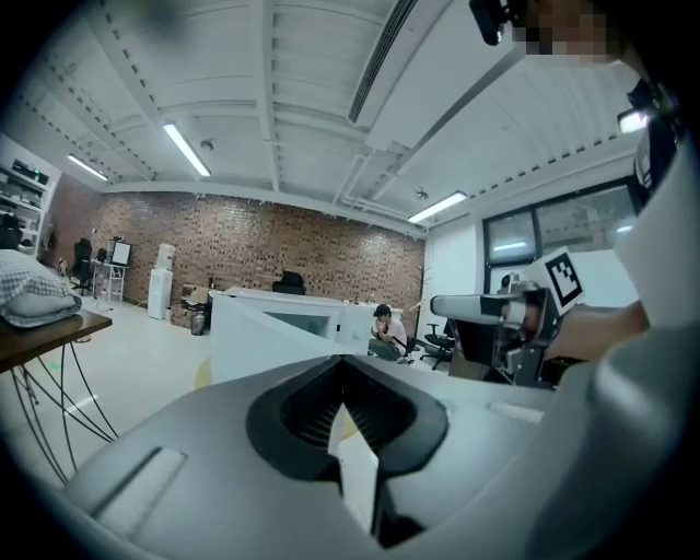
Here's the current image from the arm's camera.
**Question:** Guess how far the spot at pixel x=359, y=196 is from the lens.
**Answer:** 304.1 cm

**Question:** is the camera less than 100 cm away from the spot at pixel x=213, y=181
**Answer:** no

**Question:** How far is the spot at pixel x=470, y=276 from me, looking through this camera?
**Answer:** 263.0 cm

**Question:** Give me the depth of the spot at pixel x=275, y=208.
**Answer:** 287.4 cm

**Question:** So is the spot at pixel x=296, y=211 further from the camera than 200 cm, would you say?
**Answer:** yes

